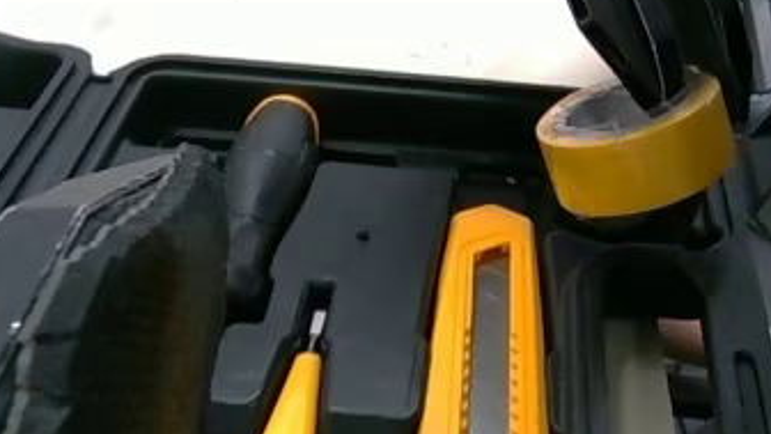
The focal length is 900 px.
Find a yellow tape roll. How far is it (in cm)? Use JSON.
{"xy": [618, 161], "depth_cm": 22.6}
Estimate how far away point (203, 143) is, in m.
0.29
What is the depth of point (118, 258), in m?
0.07
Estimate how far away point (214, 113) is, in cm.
28.2
